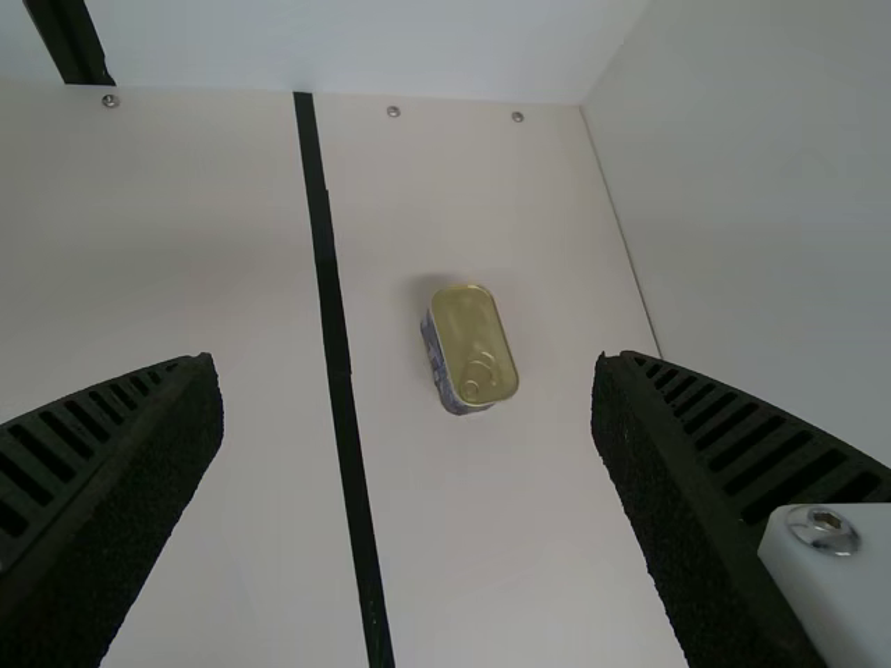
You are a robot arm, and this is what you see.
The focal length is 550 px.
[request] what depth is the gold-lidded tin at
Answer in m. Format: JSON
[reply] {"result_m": 0.430}
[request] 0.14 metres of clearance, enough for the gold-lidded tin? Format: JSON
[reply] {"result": true}
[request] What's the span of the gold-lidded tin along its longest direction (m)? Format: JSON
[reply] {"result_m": 0.101}
